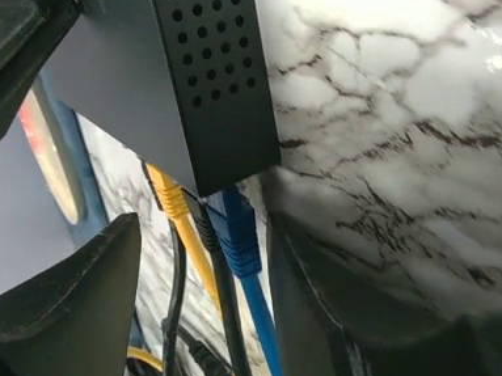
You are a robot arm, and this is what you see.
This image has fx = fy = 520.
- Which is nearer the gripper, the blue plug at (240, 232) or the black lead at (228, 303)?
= blue plug
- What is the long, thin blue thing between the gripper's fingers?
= A blue network cable
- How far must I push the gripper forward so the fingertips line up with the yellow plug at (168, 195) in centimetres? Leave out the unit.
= 2.6
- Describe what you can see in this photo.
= A dark metal box with rows of round vent holes is near the top, with yellow, black and blue cables running from its end. Behind it is a white marble-patterned surface with dark veins. Two dark gripper fingers reach in from the lower left and lower right.
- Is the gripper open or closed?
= The gripper is open, with its two fingers apart.
